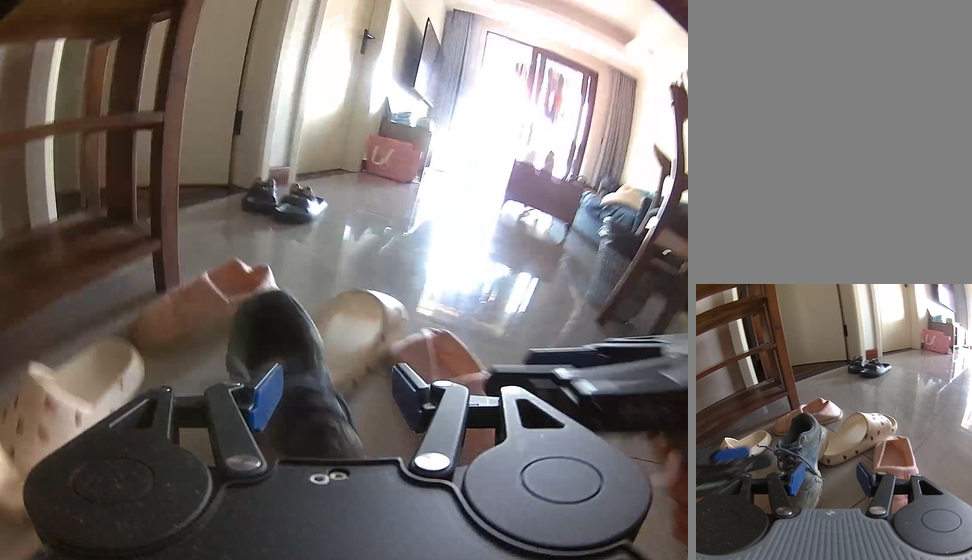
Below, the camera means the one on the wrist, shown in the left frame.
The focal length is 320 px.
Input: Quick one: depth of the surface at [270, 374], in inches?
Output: 4.5 in
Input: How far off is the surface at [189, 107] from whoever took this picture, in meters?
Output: 0.977 m
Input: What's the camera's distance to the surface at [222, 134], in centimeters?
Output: 107.7 cm
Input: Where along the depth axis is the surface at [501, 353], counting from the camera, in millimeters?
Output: 496 mm
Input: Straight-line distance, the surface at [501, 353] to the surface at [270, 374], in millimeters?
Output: 494 mm
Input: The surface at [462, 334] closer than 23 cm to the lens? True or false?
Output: false
